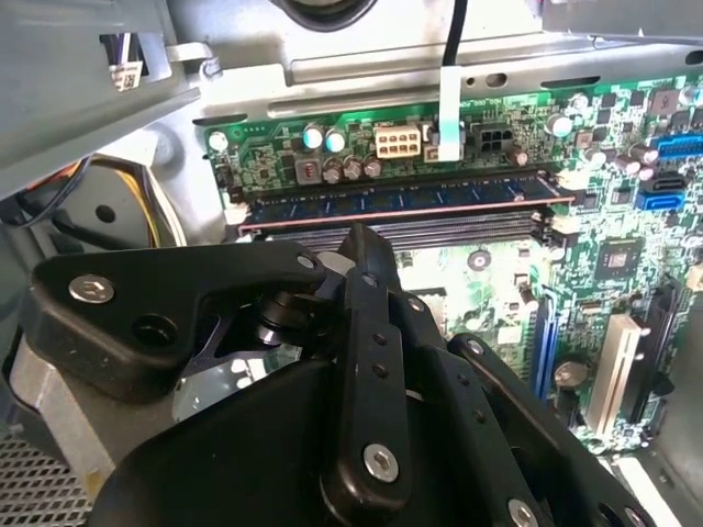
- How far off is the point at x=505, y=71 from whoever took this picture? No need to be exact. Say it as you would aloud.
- one hundred eighty-eight millimetres
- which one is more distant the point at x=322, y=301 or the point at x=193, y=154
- the point at x=193, y=154
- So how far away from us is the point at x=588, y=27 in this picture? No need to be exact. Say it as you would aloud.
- one hundred forty-eight millimetres
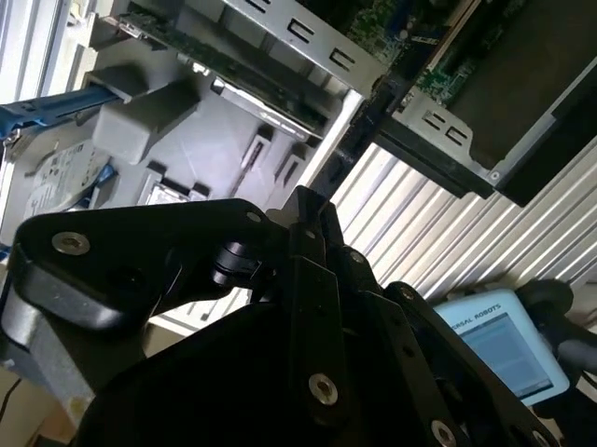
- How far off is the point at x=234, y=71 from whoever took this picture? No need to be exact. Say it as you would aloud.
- two hundred seventy-five millimetres
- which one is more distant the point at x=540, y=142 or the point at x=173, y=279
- the point at x=540, y=142
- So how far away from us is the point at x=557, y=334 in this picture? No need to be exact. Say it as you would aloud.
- four hundred fifteen millimetres
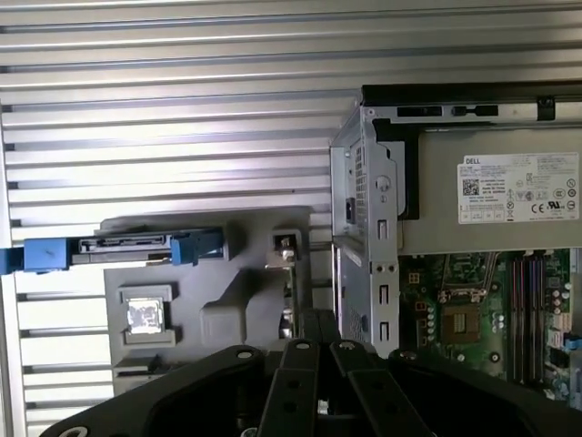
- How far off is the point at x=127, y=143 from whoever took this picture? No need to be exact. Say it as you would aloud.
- three hundred seventy-four millimetres
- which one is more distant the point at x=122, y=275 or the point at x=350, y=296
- the point at x=122, y=275
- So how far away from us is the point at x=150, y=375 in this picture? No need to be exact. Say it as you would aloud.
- three hundred fifty-two millimetres
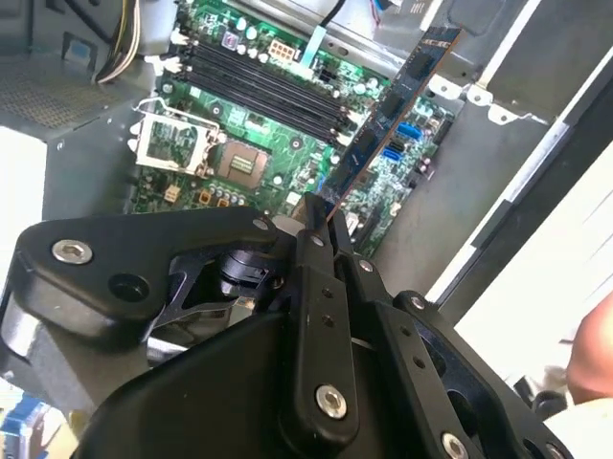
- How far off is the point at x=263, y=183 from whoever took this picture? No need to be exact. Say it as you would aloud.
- three hundred sixty-two millimetres
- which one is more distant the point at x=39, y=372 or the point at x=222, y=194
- the point at x=222, y=194
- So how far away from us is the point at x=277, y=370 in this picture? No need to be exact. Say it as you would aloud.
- seventy-three millimetres
